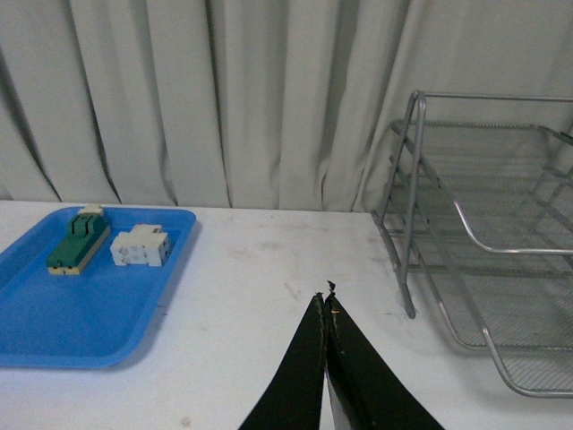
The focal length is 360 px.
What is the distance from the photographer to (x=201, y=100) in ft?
1.905

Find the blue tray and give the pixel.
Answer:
[81,305]

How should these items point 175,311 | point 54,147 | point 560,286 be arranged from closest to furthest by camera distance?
1. point 175,311
2. point 560,286
3. point 54,147

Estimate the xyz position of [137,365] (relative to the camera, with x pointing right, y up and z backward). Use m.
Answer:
(-0.170, -0.166, -0.405)

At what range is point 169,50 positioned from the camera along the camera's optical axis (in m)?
0.534

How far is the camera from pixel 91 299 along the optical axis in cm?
49.4

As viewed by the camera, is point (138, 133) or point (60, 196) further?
point (60, 196)

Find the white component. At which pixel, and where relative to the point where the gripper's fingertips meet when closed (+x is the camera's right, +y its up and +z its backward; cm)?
(139, 247), offset (-23.3, -2.1, -44.2)

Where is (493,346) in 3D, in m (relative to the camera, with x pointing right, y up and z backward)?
(0.177, -0.107, -0.302)

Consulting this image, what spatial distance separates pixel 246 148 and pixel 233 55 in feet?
0.504

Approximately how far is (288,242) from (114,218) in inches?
12.80

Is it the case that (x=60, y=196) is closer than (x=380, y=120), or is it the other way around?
(x=380, y=120)

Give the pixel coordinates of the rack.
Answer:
(474, 269)

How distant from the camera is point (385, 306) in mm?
502

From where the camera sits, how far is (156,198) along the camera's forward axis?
0.700 m

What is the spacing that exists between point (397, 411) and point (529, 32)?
642mm

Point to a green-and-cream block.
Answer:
(76, 246)

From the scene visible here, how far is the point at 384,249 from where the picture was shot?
61.8 centimetres

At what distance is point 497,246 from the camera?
1.125 ft

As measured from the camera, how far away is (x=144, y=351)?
1.389 feet

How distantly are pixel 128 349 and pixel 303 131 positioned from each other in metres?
0.418
